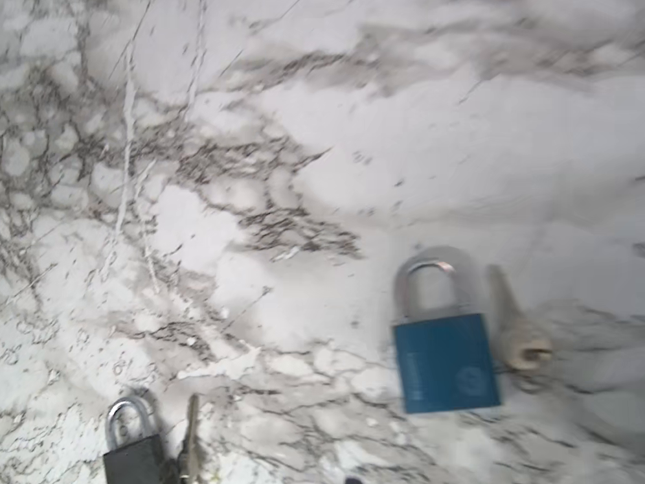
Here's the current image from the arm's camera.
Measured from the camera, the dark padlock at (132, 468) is 19.9 cm away.
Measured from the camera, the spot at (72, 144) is 27.9 cm away.
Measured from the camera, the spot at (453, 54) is 23.2 cm away.
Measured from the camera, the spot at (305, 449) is 19.7 cm away.
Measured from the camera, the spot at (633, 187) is 19.8 cm away.
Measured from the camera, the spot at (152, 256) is 24.1 cm away.
